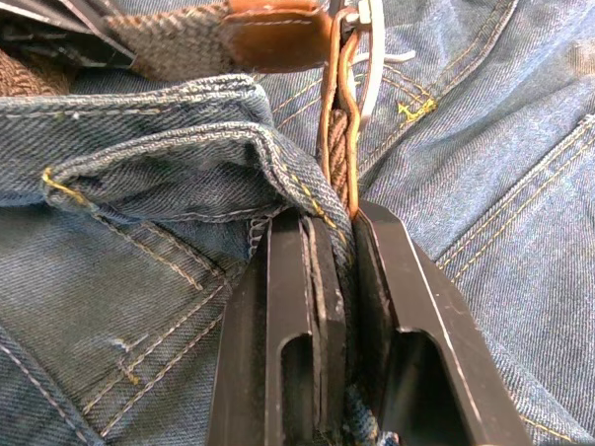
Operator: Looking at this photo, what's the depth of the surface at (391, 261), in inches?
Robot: 3 inches
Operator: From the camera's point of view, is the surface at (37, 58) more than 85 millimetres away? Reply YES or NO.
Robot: YES
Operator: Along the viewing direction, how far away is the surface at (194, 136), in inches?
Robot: 3 inches
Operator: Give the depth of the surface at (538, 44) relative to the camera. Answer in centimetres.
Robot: 19 centimetres
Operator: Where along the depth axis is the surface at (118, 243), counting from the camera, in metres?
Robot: 0.11 metres
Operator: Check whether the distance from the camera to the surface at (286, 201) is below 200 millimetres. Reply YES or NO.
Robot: YES
